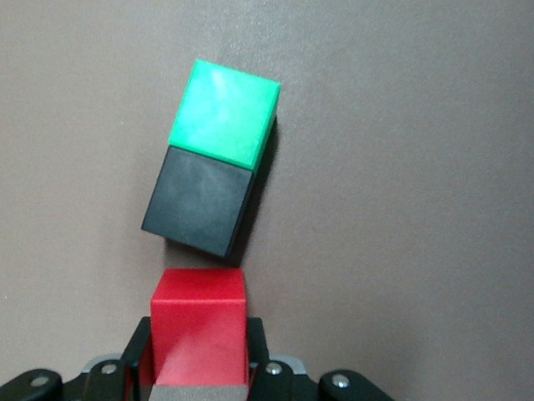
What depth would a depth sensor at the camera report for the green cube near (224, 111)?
15.3 cm.
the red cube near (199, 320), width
3.4 cm.
